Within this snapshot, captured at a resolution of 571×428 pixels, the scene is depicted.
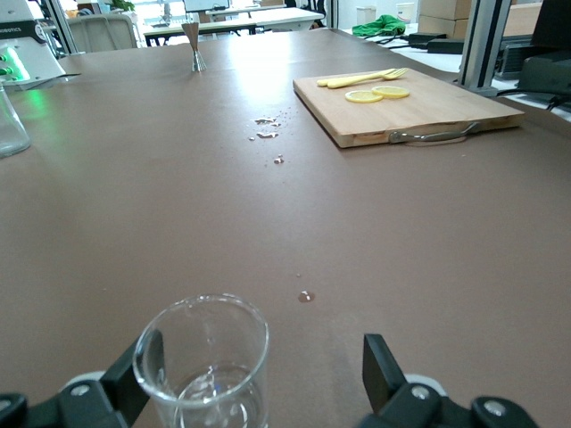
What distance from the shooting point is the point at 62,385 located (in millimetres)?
181

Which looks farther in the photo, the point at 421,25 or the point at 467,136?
the point at 421,25

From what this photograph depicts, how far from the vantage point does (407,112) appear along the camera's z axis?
1.496 feet

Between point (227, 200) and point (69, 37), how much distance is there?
165.8 cm

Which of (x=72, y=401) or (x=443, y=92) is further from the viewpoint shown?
(x=443, y=92)

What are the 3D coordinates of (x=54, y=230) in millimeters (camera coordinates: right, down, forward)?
(-211, 14, 309)

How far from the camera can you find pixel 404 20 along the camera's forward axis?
4.761 ft

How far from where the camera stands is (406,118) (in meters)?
0.44

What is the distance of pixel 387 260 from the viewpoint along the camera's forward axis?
243mm

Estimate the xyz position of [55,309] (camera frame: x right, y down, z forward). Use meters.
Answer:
(-0.154, 0.063, 0.227)

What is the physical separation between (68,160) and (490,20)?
25.07 inches

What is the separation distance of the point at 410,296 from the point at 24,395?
22.0 cm

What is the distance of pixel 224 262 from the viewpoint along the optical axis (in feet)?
0.83

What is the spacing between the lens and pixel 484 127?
1.392ft

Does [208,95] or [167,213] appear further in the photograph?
[208,95]

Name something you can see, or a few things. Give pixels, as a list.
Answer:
- glass (203, 364)

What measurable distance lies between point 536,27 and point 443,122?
35.3 centimetres

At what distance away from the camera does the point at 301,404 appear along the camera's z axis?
163 millimetres
